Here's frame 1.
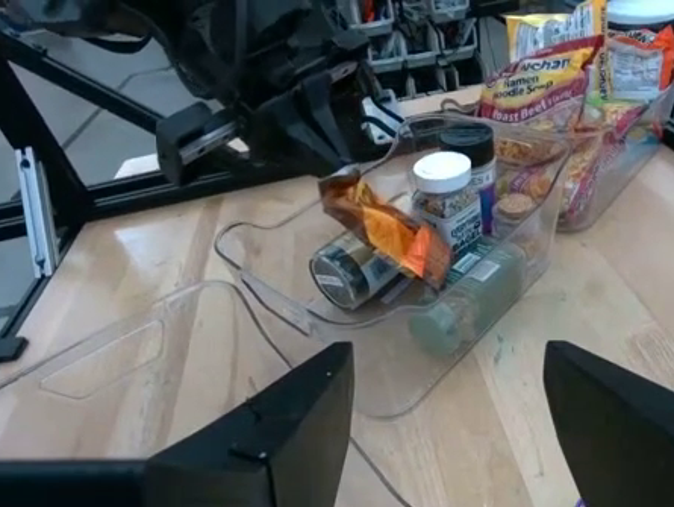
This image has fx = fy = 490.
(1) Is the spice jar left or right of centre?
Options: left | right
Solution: right
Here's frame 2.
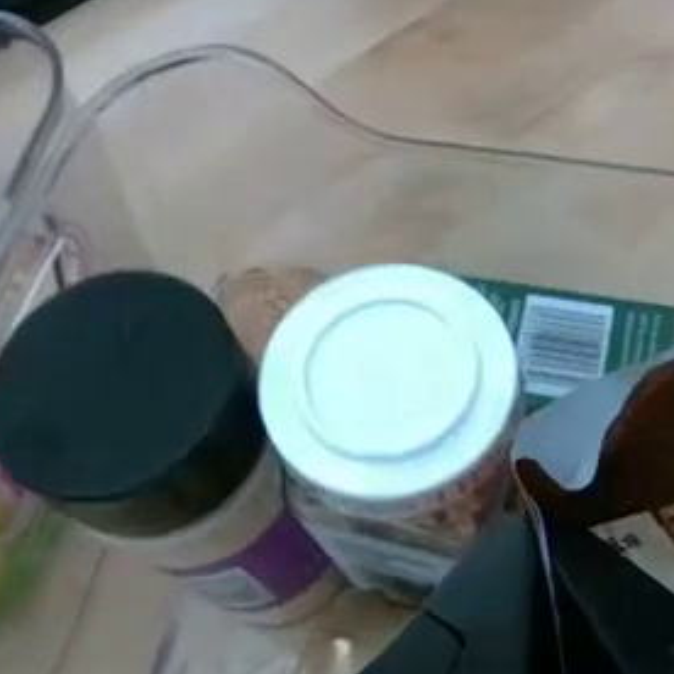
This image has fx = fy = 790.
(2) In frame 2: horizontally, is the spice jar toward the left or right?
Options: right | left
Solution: left
